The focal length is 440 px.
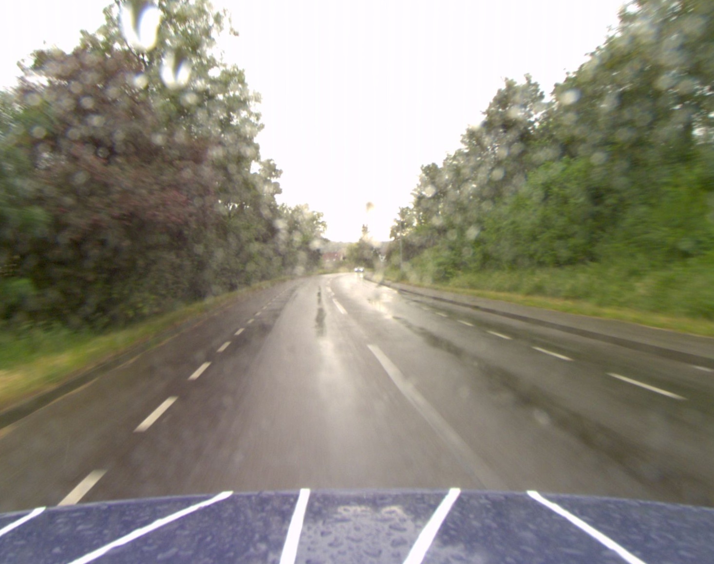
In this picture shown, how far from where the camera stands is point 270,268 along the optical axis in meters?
35.9

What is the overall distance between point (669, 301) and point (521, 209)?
482 inches

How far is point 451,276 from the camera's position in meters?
26.2

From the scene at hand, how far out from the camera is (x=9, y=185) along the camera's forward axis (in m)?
6.54

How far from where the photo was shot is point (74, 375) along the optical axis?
231 inches

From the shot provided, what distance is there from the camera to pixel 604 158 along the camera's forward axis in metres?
15.4

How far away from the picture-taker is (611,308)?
1238cm

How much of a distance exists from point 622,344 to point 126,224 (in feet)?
30.3

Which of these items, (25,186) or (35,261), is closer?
(25,186)

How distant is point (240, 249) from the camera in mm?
23262

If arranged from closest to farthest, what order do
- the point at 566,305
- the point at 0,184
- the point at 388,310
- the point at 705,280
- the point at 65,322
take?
the point at 0,184, the point at 65,322, the point at 705,280, the point at 566,305, the point at 388,310

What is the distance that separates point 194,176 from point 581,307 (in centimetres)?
1125

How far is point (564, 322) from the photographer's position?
11.5 m

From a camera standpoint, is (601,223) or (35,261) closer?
(35,261)

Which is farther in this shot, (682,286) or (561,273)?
(561,273)

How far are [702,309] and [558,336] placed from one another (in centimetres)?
263

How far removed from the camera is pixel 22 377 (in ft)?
18.8

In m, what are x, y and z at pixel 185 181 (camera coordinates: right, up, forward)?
(-3.71, 2.14, 9.04)

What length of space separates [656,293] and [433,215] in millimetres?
33625

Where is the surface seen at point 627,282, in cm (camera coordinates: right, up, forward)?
(724, 0, 1309)

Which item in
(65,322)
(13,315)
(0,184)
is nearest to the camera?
(0,184)

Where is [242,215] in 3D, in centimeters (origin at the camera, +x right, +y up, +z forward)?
(-806, 456, 2964)

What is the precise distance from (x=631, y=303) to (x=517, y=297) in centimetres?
633
